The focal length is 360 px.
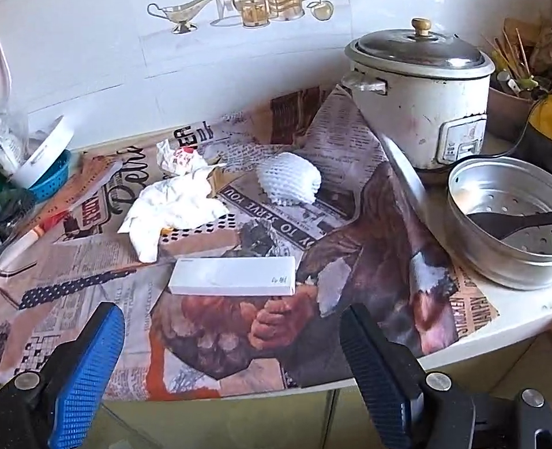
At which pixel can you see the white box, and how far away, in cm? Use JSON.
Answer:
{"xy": [234, 277], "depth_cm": 43.1}

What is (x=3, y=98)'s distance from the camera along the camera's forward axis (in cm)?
62.3

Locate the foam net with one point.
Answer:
(292, 180)

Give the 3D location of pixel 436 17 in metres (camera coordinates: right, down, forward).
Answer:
(0.373, -0.452, 0.636)

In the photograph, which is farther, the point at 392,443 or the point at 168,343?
the point at 168,343

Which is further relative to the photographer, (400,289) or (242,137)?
(242,137)

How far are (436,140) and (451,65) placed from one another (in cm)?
11.5

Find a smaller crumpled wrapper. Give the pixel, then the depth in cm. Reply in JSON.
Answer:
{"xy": [182, 158], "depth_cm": 52.5}

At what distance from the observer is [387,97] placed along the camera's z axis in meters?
0.48

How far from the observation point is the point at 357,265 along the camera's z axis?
449 mm

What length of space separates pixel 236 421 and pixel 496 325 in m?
0.39

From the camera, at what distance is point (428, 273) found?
41.2 centimetres

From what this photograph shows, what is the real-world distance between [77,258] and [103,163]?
0.28 metres

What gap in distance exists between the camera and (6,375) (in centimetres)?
33.8

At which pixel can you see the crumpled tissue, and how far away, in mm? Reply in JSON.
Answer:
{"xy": [171, 208], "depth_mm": 512}

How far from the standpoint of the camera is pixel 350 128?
554mm

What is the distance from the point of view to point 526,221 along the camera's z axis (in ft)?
1.37

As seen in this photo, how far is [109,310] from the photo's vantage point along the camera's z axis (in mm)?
96

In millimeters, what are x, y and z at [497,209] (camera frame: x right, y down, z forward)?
(355, -22, 487)

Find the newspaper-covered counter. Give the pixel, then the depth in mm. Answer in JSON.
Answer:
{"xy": [101, 283], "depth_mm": 463}

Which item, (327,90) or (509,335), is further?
(327,90)

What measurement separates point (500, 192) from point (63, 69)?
0.89 meters
